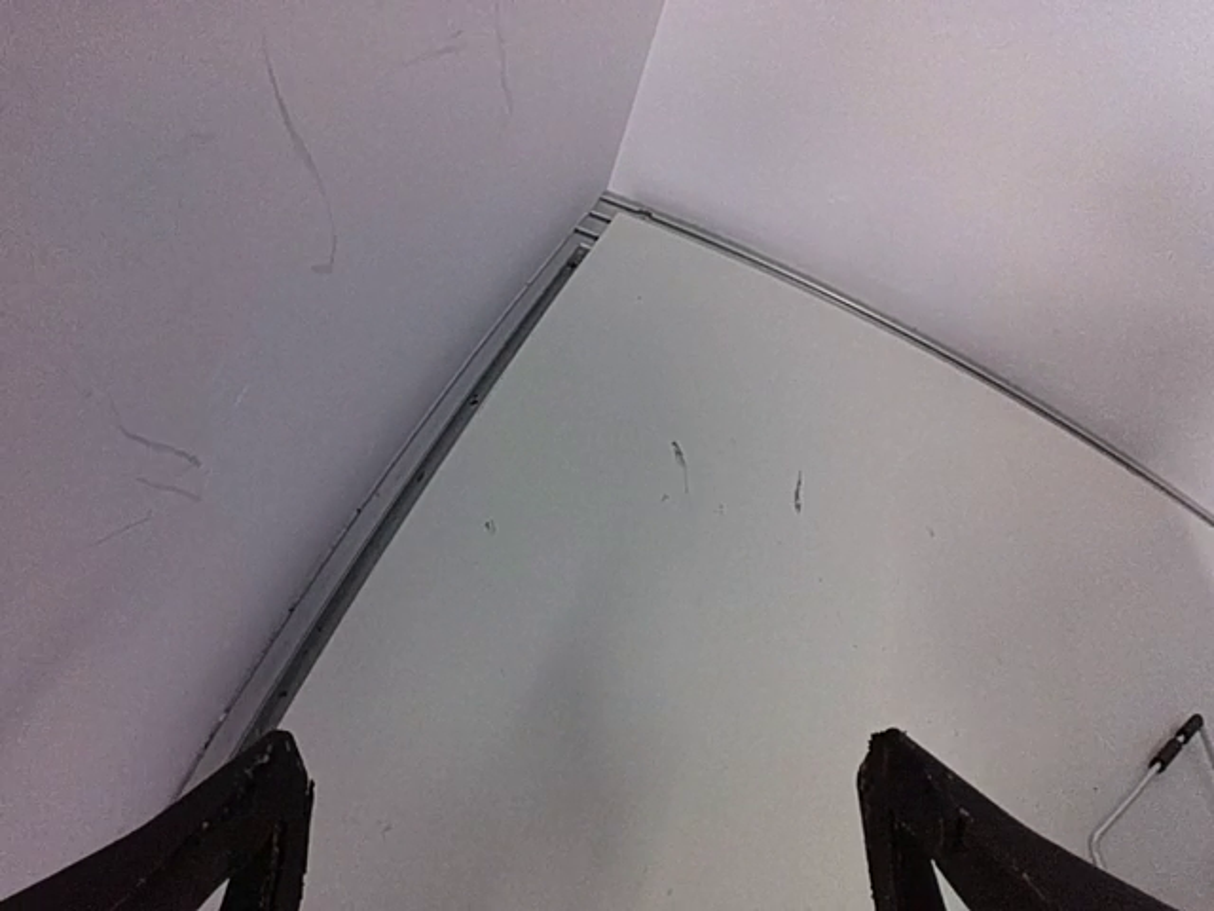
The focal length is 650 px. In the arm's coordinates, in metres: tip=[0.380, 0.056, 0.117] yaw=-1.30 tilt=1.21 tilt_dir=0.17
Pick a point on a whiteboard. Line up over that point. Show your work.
Whiteboard: pixel (731, 536)
Where the gripper would land: (498, 850)
Gap right in the picture ≈ 0.093 m
Gap up in the picture ≈ 0.137 m
Picture right, in the arm's axes = (cos(yaw), sin(yaw)) = (cos(-1.30), sin(-1.30)) = (0.267, -0.964)
Picture up, in the arm's axes = (-sin(yaw), cos(yaw)) = (0.964, 0.267)
Move = gap right * picture right + gap up * picture up = 0.093 * (0.267, -0.964) + 0.137 * (0.964, 0.267) = (0.157, -0.053) m
New position = tip + move = (0.380, 0.056) + (0.157, -0.053) = (0.537, 0.003) m
Distance to move = sqrt(0.157^2 + (-0.053)^2) = 0.166 m
Lined up before moving (within 0.02 m)? 0.166 >= 0.02, so no
